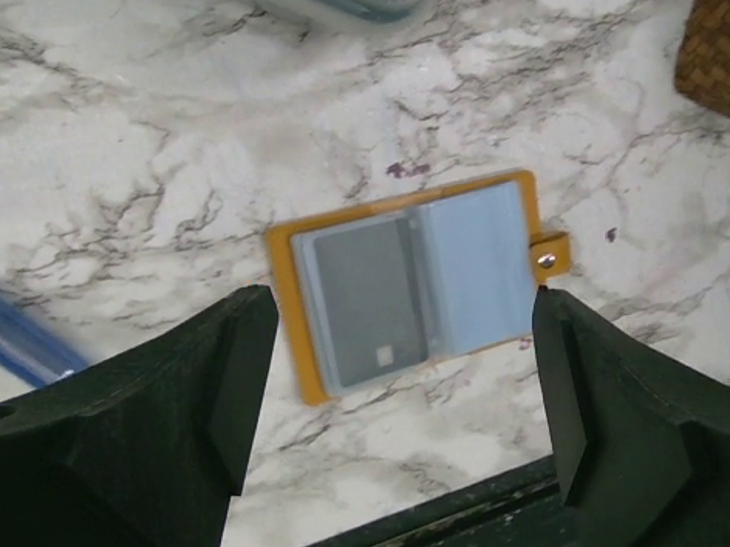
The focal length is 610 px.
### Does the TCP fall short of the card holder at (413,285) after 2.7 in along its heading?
Yes.

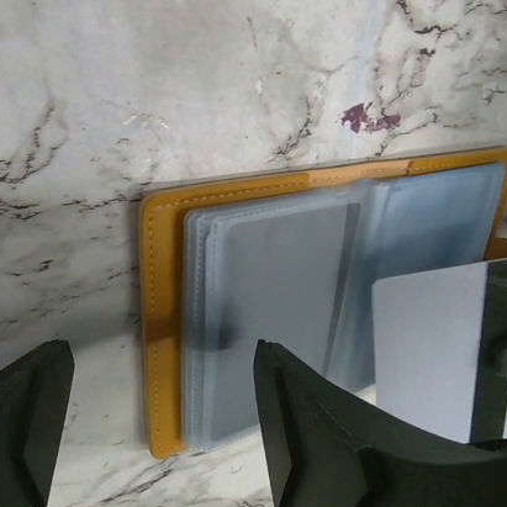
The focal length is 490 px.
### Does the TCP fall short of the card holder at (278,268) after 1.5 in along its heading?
No.

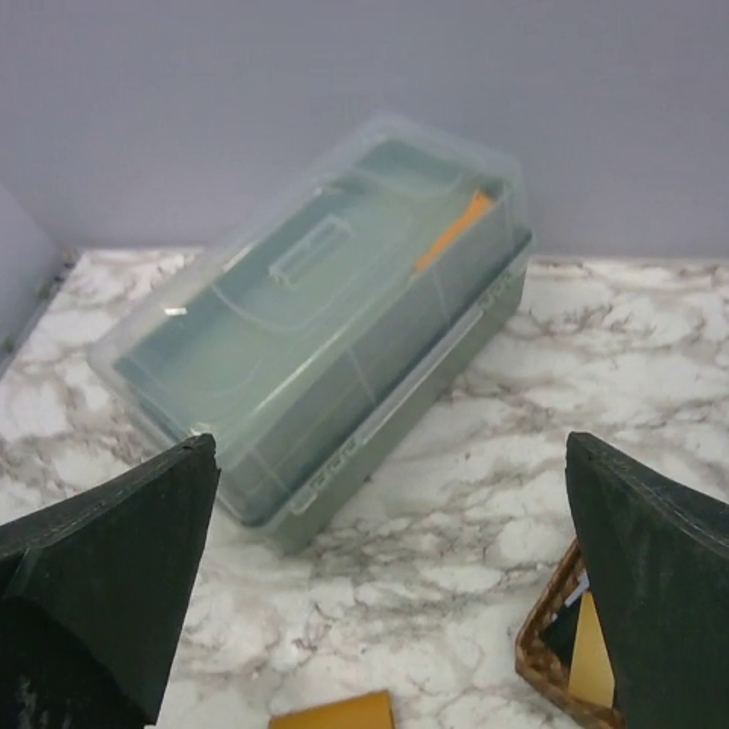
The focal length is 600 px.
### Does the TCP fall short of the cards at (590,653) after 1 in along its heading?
Yes.

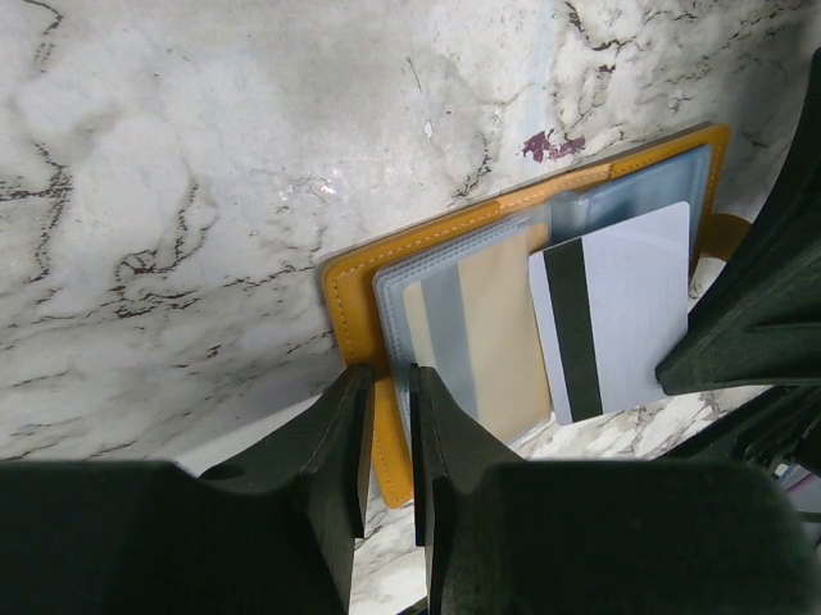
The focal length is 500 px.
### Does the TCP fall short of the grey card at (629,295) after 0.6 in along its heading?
Yes.

